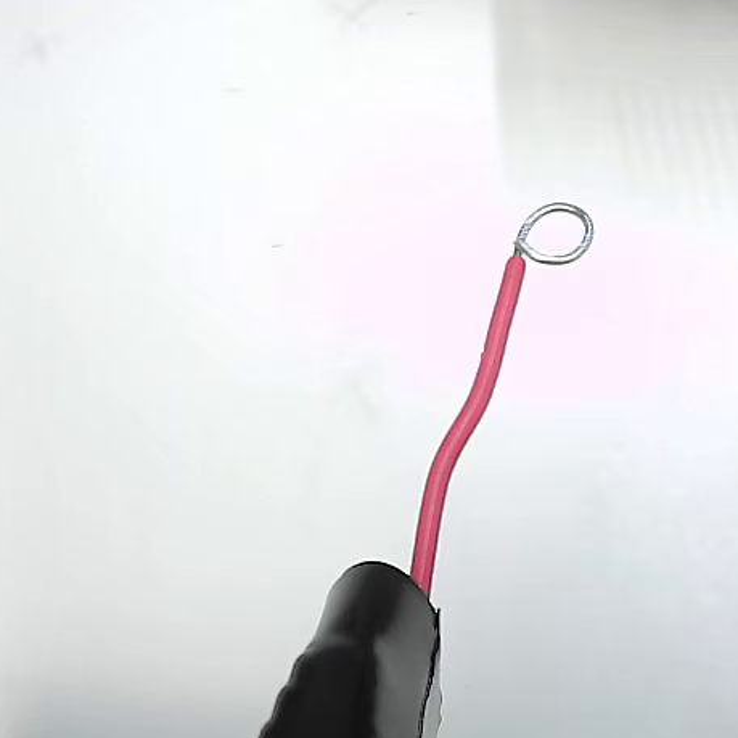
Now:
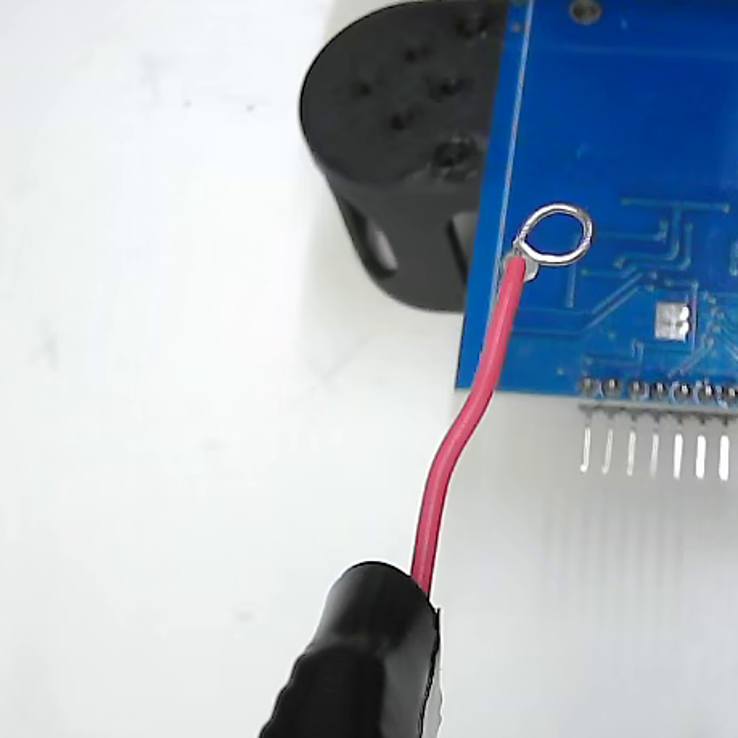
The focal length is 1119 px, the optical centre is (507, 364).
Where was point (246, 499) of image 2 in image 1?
[273, 131]
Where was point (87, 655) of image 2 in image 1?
[77, 326]
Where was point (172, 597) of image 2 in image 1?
[187, 240]
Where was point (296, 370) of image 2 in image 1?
[321, 18]
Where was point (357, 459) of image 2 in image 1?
[398, 79]
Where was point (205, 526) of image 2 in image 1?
[224, 164]
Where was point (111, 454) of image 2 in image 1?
[110, 121]
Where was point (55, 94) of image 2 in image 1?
out of view
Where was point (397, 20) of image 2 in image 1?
out of view
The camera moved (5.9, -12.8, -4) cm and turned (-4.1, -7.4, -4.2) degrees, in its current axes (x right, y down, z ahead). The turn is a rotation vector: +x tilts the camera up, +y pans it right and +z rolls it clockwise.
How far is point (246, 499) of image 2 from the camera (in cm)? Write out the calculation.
Match in image 1: (273, 131)
Lens distortion: too large to triangulate
Depth ≈ 32.8 cm
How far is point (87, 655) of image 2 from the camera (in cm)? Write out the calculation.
Match in image 1: (77, 326)
Lens distortion: too large to triangulate
Depth ≈ 31.5 cm
